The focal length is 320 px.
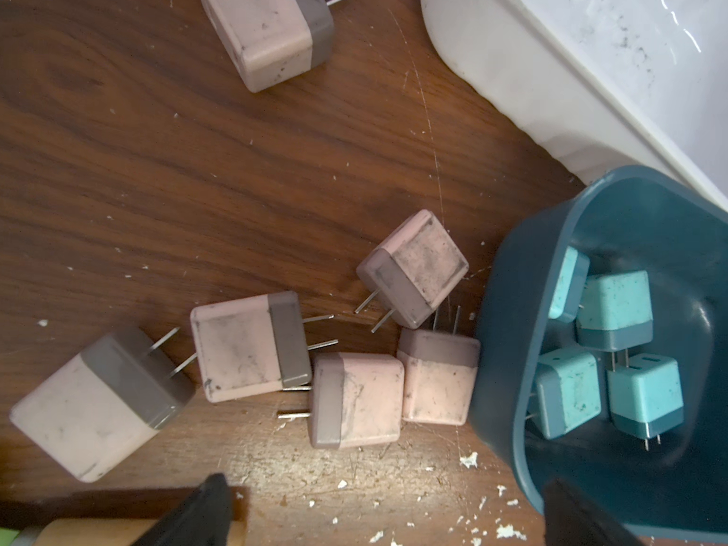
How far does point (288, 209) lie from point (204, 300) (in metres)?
0.058

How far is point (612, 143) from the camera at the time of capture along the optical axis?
6.30 inches

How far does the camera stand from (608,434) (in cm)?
21.9

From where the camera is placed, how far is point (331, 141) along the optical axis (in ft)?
0.571

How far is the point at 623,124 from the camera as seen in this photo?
0.480 ft

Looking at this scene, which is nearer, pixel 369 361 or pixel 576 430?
pixel 369 361

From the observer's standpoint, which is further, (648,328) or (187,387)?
(648,328)

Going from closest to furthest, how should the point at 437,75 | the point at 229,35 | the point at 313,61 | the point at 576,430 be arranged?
the point at 229,35, the point at 313,61, the point at 437,75, the point at 576,430

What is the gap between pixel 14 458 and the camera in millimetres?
140

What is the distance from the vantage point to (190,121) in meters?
0.158

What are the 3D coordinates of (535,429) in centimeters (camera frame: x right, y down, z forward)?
(11.4, 9.7, 19.8)

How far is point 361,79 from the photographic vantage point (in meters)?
0.178

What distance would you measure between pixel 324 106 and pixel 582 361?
0.205m

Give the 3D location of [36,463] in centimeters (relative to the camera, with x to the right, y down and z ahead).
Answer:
(-14.2, 7.8, 14.1)

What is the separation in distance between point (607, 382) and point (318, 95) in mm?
265

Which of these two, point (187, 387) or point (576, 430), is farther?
point (576, 430)

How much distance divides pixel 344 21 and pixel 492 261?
15.0 centimetres

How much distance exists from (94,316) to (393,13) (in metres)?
0.206

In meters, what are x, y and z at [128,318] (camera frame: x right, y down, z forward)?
(-0.107, 0.020, 0.151)

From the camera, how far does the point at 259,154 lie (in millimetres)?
165

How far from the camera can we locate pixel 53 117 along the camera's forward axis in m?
0.145

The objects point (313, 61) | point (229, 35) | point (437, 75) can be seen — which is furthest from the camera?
point (437, 75)

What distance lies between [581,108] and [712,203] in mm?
84
